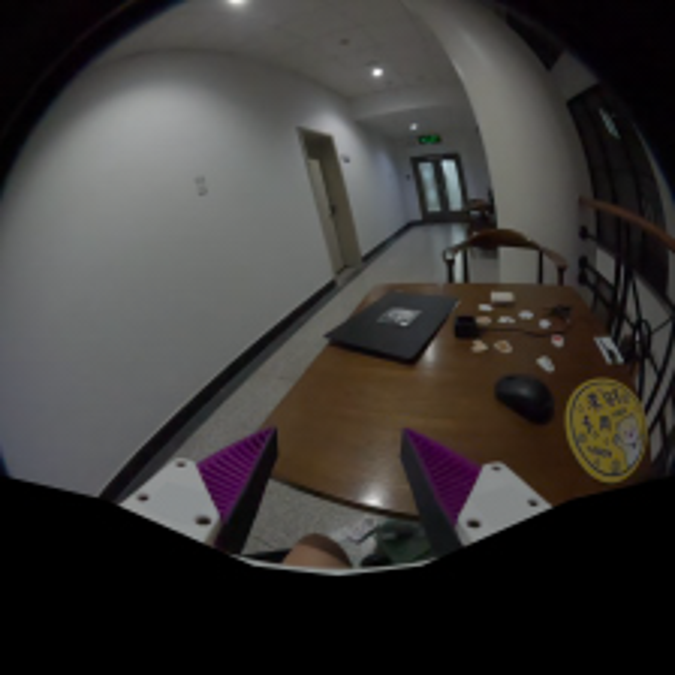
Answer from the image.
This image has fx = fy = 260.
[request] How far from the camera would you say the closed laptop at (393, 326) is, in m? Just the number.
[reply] 0.606
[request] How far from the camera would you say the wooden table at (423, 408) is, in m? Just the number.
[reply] 0.387
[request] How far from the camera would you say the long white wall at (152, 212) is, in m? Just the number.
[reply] 1.239
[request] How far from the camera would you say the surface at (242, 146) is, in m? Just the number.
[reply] 1.760
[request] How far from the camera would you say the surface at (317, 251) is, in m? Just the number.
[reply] 3.058
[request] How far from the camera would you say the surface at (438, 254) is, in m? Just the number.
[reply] 4.044
